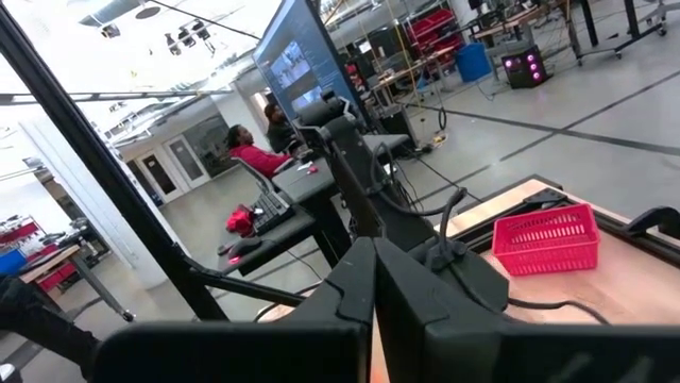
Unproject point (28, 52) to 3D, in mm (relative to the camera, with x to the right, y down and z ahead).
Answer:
(-486, -218, 535)

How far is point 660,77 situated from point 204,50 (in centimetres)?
507.1

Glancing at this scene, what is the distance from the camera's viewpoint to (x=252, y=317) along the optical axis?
2458 mm

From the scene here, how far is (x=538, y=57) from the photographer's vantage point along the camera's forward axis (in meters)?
4.161

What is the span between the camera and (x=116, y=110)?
15.161 ft

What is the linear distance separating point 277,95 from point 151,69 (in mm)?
3984

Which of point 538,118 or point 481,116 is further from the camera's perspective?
point 481,116

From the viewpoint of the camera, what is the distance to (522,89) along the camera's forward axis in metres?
4.458

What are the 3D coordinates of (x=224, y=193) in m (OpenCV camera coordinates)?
(-1.731, 0.006, 5.177)

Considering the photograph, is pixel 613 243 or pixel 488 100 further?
pixel 488 100

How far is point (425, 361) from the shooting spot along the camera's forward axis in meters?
0.060

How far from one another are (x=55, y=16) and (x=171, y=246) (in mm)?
3423

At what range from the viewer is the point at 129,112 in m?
4.669

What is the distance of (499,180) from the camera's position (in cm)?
271.0

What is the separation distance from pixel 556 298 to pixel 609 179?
2.079 meters

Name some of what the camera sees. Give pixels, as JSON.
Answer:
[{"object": "seated person", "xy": [256, 159]}, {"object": "red tray", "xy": [547, 239]}]

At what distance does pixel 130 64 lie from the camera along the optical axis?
13.859ft
